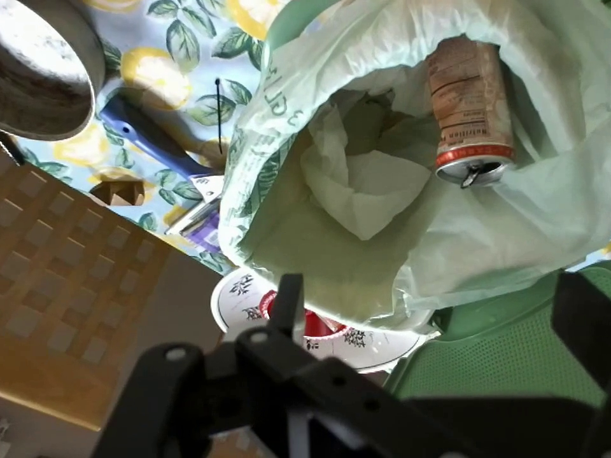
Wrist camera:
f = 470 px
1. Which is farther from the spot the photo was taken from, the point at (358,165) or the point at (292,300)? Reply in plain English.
The point at (358,165), I'd say.
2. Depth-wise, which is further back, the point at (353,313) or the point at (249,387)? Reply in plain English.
That would be the point at (353,313).
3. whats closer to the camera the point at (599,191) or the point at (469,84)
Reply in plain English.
the point at (599,191)
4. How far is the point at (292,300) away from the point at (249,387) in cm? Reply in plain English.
I'd say 3.0cm.
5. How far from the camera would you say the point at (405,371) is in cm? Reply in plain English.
39.4cm from the camera.
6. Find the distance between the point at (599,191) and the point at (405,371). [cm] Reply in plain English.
Somewhere around 21.4cm.
